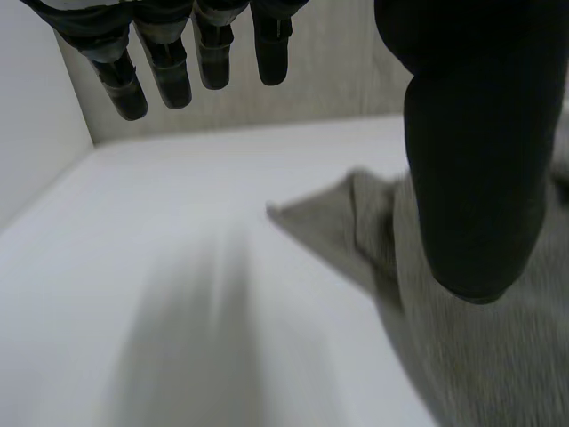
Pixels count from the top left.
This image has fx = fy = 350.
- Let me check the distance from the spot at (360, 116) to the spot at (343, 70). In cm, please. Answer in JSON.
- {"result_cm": 10.3}
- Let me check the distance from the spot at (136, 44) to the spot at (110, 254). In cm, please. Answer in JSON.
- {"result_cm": 45.1}
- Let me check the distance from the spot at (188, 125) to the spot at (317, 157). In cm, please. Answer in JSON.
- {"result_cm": 30.5}
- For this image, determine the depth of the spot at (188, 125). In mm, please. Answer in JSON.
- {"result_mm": 717}
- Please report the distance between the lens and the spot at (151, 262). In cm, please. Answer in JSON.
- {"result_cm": 35.5}
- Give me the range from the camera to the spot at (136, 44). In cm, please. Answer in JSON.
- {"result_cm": 63.2}
